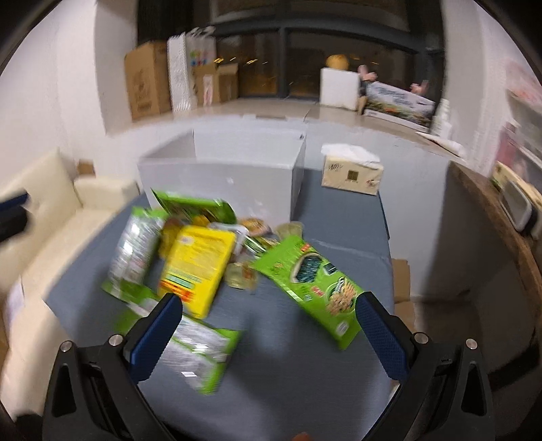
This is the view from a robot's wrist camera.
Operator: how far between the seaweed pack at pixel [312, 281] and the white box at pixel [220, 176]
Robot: 19.4 cm
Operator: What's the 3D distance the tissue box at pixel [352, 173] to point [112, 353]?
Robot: Looks like 47.1 cm.
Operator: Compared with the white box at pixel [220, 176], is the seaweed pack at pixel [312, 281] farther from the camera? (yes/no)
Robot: No
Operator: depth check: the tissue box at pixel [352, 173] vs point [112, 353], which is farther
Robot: The tissue box at pixel [352, 173] is the more distant one.
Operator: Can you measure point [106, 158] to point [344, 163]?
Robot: Around 109.1 cm.
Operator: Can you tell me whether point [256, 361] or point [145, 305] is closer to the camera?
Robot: Point [256, 361], I think.
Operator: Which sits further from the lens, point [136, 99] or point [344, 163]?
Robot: It's point [136, 99].
